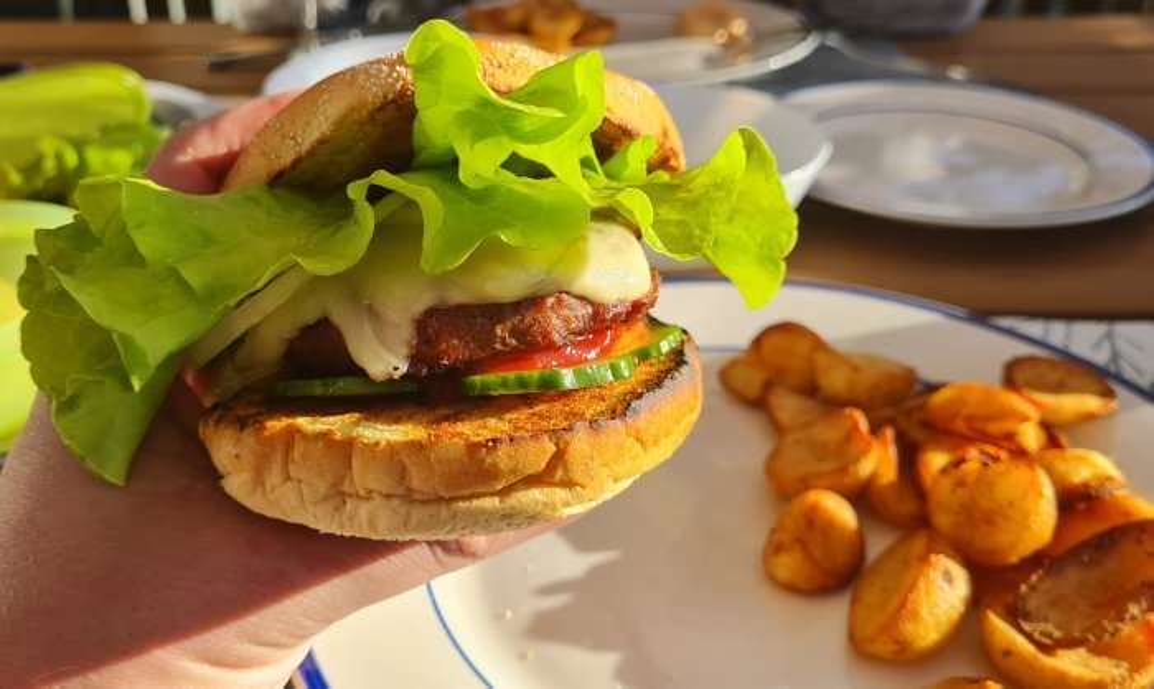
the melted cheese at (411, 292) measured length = 8.8 centimetres
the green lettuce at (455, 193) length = 16.1 centimetres
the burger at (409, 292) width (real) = 10.4 centimetres
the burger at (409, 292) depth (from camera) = 34.3 centimetres
